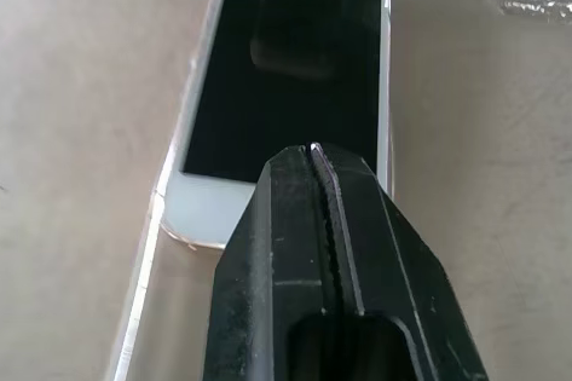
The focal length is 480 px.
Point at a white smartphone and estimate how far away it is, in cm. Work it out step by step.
Position in the image: (290, 71)
Endpoints: (191, 80), (388, 80)
Size in the image = 388 - 191 = 197 px
True size ~ 5.4 cm
Depth = focal length * true size / size in the image = 480 * 5.4 / 197 = 13.2 cm
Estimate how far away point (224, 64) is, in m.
0.133
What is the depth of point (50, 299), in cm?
10.6
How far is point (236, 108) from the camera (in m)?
0.125
